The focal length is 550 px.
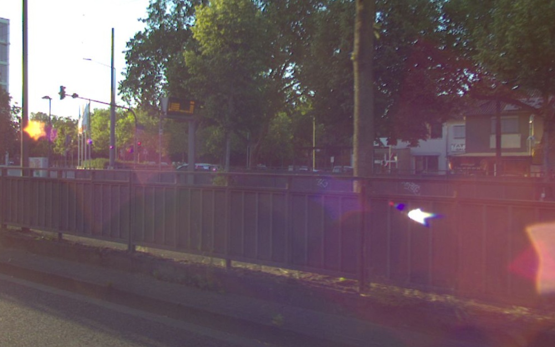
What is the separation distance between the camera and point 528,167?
5677cm

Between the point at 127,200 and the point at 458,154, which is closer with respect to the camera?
the point at 127,200

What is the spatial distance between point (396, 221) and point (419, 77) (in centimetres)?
2577

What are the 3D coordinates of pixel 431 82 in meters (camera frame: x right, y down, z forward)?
(7.11, -4.25, 28.10)

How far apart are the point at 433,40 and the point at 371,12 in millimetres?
26030

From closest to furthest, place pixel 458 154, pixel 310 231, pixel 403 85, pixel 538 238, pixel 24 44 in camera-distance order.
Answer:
1. pixel 538 238
2. pixel 310 231
3. pixel 24 44
4. pixel 403 85
5. pixel 458 154

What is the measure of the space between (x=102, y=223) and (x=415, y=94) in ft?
78.9

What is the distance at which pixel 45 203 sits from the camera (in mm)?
7200

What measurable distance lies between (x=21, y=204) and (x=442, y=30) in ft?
102

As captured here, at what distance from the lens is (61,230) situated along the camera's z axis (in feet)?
23.1

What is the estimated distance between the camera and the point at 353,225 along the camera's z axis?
4962 millimetres

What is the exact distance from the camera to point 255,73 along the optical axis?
65.5 feet

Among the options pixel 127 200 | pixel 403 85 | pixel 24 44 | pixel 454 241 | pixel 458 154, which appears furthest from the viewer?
pixel 458 154

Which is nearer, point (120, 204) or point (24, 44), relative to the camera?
point (120, 204)

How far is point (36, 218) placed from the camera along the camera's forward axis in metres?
7.37

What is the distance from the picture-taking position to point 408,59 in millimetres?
30525

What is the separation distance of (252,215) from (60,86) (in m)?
30.4

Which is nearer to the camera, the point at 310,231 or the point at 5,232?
the point at 310,231

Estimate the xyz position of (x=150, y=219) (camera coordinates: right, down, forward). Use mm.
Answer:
(-1447, 517, 6185)

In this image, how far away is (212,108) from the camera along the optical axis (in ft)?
105

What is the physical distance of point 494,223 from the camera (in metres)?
4.37

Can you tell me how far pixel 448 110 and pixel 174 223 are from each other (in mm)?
24520

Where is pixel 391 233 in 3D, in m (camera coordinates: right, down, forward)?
(0.89, 0.47, 4.75)
